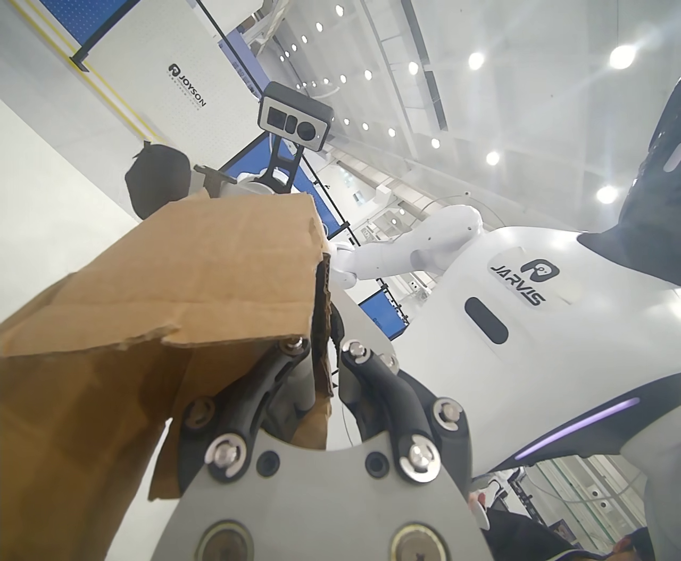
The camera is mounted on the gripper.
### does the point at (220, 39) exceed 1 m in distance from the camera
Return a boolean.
True

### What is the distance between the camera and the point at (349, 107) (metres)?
~6.517 m.

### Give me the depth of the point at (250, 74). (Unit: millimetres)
~2251 mm.

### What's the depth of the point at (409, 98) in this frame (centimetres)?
~498.7 cm.

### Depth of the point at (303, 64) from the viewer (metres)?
~6.411 m.

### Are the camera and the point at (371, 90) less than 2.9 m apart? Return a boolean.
False

